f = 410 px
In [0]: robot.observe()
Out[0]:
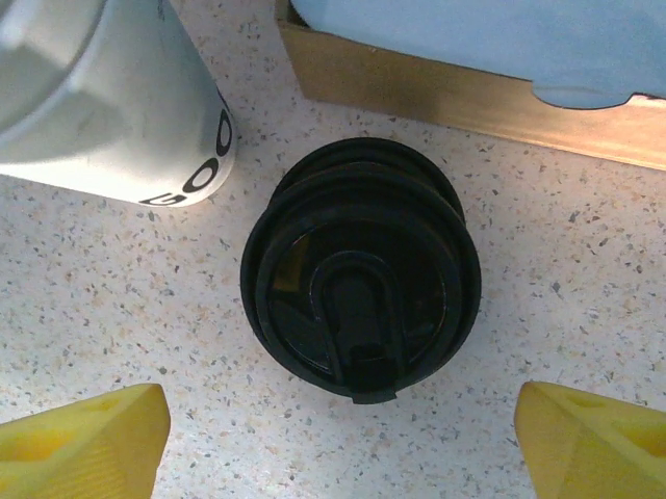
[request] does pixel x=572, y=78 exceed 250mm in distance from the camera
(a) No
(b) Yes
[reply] (a)
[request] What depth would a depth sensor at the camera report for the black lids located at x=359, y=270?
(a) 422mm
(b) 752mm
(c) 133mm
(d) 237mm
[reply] (c)
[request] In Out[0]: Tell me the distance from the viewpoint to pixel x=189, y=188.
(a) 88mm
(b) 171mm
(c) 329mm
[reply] (b)
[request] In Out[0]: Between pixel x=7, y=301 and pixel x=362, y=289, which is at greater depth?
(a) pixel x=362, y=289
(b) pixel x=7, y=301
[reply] (b)
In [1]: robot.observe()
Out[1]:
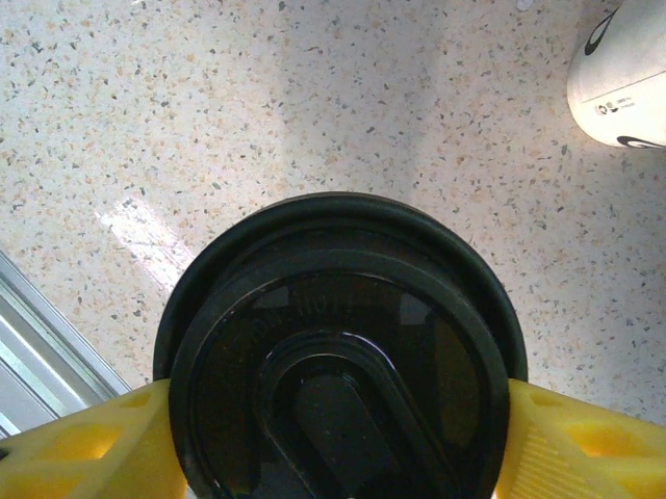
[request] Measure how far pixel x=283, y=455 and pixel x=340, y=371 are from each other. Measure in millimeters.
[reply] 22mm
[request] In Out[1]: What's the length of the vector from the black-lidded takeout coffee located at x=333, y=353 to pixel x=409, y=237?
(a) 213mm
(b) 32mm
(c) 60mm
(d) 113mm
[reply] (b)
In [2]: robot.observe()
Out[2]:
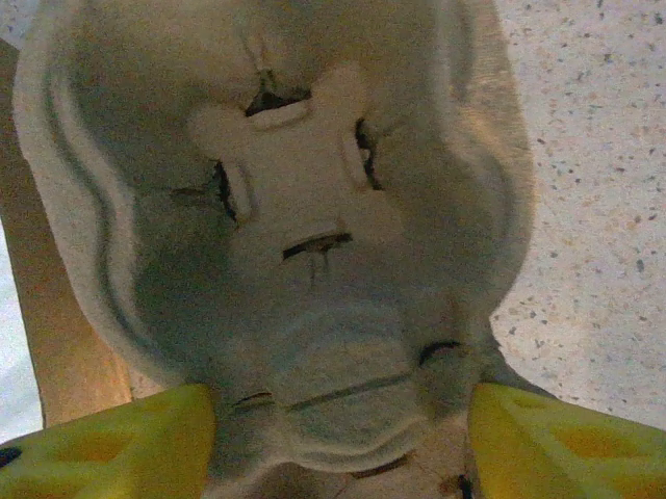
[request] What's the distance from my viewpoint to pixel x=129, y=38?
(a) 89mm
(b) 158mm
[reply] (a)
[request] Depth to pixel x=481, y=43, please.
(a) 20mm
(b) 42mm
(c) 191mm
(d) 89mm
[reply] (d)
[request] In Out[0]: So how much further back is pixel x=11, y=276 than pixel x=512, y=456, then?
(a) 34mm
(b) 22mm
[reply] (a)
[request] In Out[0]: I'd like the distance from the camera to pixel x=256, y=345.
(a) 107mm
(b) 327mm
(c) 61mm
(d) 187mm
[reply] (d)
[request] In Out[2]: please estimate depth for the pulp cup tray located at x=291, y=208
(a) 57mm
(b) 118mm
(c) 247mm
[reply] (b)
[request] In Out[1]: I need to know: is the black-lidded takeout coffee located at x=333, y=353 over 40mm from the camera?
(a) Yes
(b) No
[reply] (a)
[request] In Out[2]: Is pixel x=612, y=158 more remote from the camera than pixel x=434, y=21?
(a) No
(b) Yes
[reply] (b)
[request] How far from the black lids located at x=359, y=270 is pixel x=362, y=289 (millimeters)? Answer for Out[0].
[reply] 6mm
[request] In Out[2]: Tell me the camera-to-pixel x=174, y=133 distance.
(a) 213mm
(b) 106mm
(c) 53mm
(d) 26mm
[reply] (b)
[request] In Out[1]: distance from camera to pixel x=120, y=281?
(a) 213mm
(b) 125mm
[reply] (a)
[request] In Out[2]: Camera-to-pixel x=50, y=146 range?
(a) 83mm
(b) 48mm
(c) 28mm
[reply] (a)
